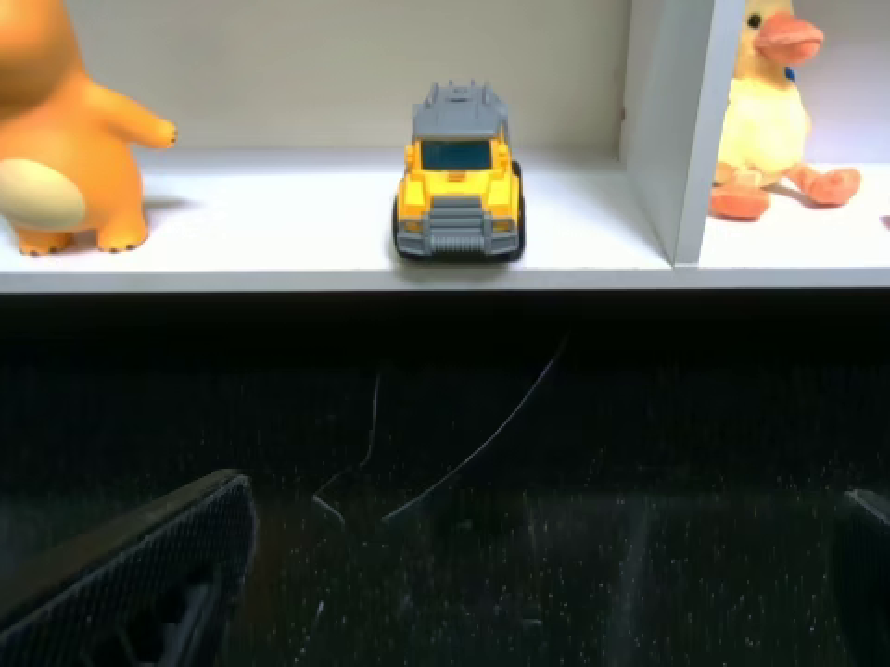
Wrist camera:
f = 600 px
Which side edge, left or right, could the yellow duck reach only after the longer sideways trip?
A. left
B. right
=> A. left
Suppose the yellow truck and the yellow duck switched positions. On which side of the yellow duck would the yellow truck then be, left or right?
A. left
B. right
=> B. right
An arrow in the image starts at the yellow truck and ends at the orange plush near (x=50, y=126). Ignoring vertical movement, which way does it point, right or left?
A. left
B. right
=> A. left
Which vertical edge of the frame is not the closest one to the orange plush, right or left?
A. left
B. right
=> B. right
